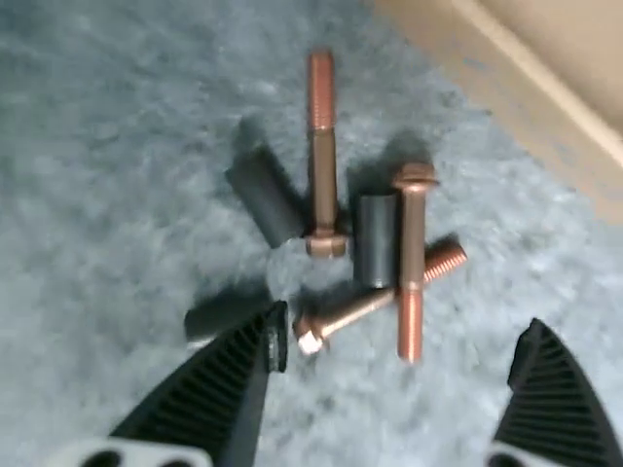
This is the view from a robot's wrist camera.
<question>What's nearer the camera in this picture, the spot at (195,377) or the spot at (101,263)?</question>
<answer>the spot at (195,377)</answer>
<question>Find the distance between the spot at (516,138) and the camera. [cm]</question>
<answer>17.0 cm</answer>
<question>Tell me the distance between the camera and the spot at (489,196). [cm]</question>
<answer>17.4 cm</answer>
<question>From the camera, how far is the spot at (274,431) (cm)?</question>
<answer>19.5 cm</answer>
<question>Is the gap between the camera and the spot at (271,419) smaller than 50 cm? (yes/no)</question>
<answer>yes</answer>
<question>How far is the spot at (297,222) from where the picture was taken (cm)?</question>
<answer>16.5 cm</answer>
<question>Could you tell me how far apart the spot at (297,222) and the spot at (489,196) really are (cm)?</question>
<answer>7.7 cm</answer>
